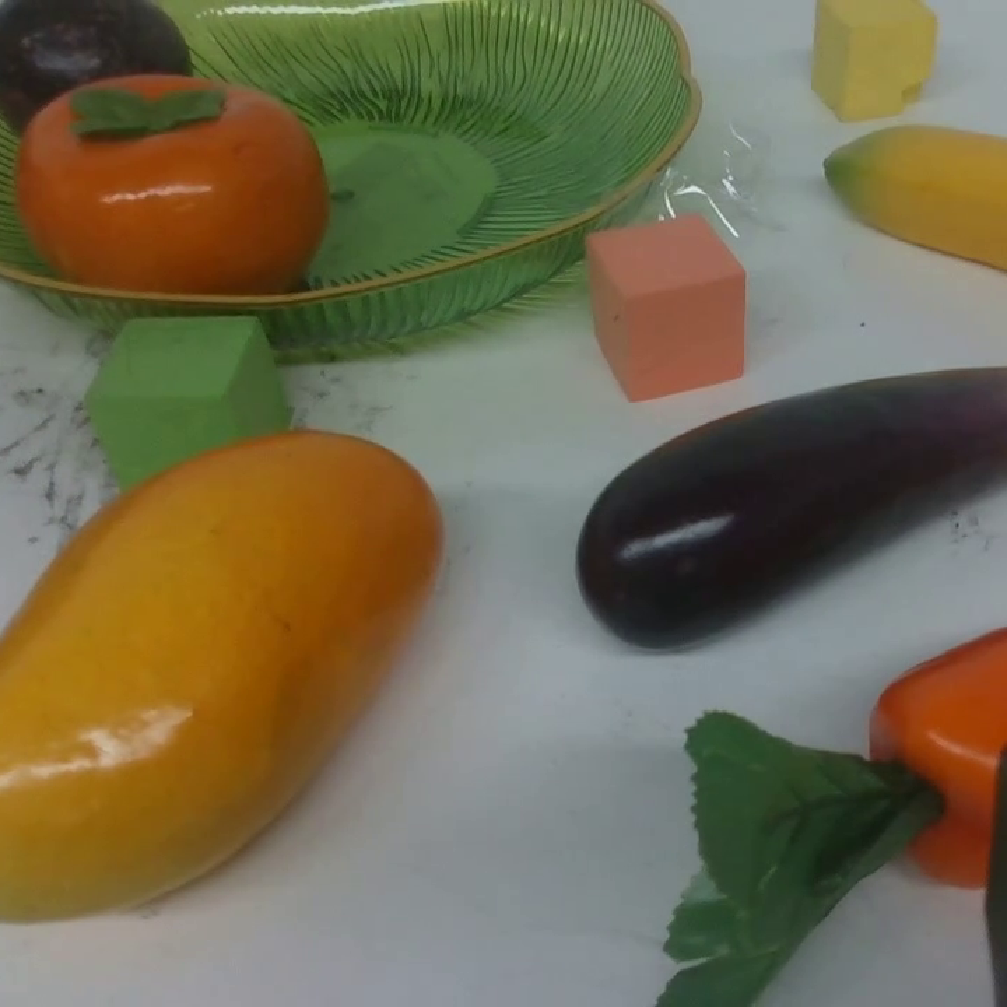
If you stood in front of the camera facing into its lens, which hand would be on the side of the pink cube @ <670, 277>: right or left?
Left

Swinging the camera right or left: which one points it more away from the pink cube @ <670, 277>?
Left

